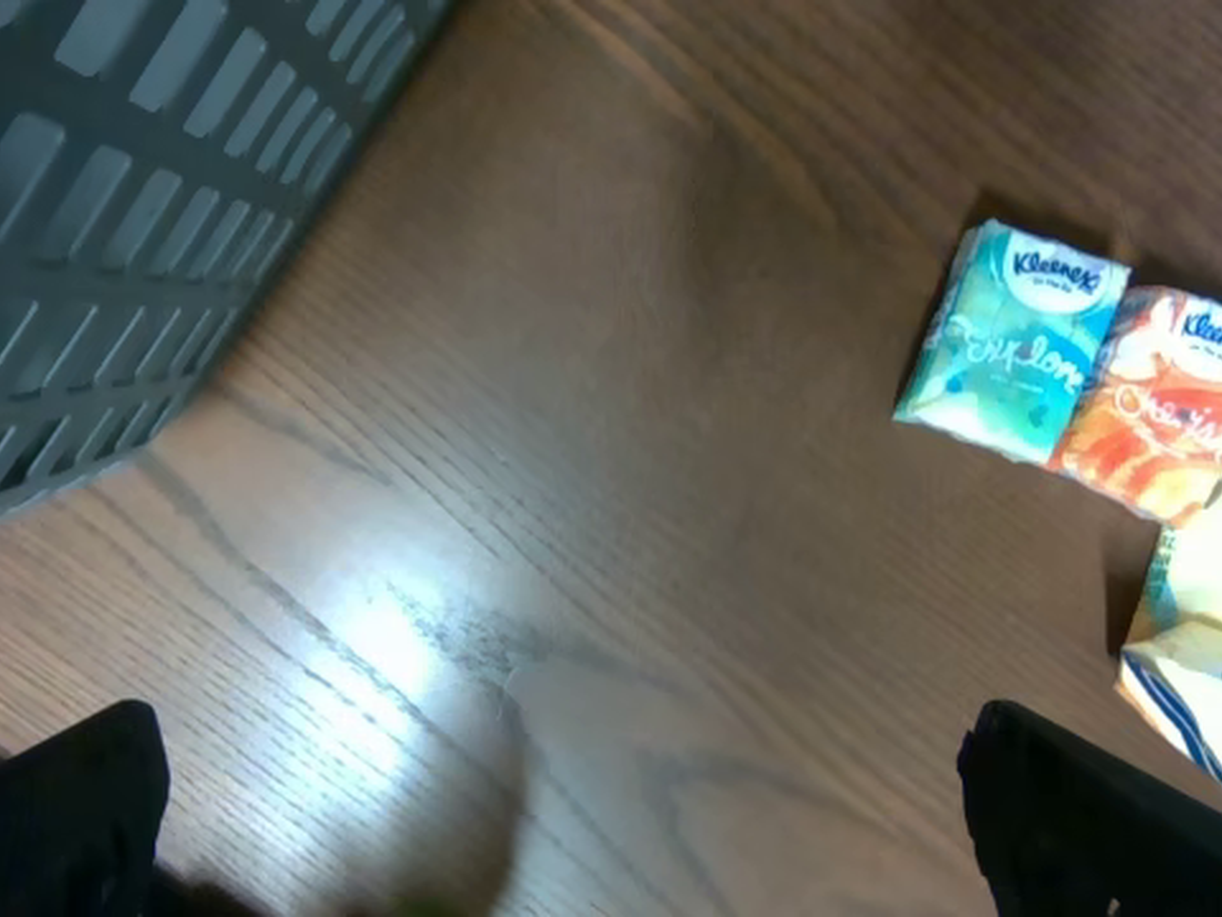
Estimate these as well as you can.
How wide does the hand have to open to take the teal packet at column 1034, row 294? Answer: 5.4 cm.
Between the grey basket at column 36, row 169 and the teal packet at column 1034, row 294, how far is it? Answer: 29.1 cm.
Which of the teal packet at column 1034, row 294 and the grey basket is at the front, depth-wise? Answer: The grey basket.
